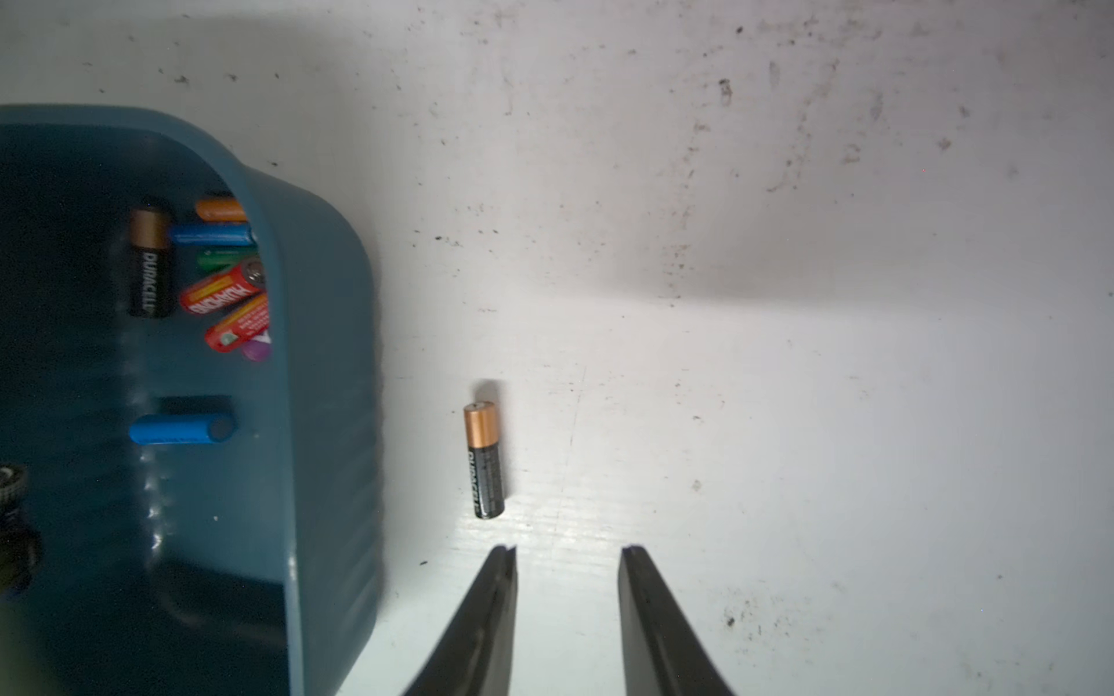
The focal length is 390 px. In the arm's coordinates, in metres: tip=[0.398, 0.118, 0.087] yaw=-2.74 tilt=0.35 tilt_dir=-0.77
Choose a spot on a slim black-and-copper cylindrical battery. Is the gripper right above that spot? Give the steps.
Slim black-and-copper cylindrical battery: at (481, 419)
Going straight down, the gripper lands at: (584, 443)
Error right in the image ≈ -0.043 m
Error up in the image ≈ 0.012 m
Image right, in the arm's axes = (cos(yaw), sin(yaw)) = (cos(-2.74), sin(-2.74)) = (-0.920, -0.391)
Image up, in the arm's axes = (-sin(yaw), cos(yaw)) = (0.391, -0.920)
Move = error right × image right + error up × image up = -0.043 × (-0.920, -0.391) + 0.012 × (0.391, -0.920) = (0.044, 0.006) m
New position = tip + move = (0.398, 0.118) + (0.044, 0.006) = (0.442, 0.124) m
Length of the move = √(0.044² + 0.006²) = 0.044 m
Lined up (within 0.02 m)? 0.044 ≥ 0.02, so no
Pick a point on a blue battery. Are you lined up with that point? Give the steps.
Blue battery: at (195, 428)
Going straight down, the gripper lands at: (584, 443)
Error right in the image ≈ -0.186 m
Error up in the image ≈ 0.001 m
Image right, in the arm's axes = (cos(yaw), sin(yaw)) = (cos(-2.74), sin(-2.74)) = (-0.920, -0.391)
Image up, in the arm's axes = (-sin(yaw), cos(yaw)) = (0.391, -0.920)
Move = error right × image right + error up × image up = -0.186 × (-0.920, -0.391) + 0.001 × (0.391, -0.920) = (0.172, 0.072) m
New position = tip + move = (0.398, 0.118) + (0.172, 0.072) = (0.570, 0.190) m
Length of the move = √(0.172² + 0.072²) = 0.186 m
Lined up (within 0.02 m)? 0.186 ≥ 0.02, so no
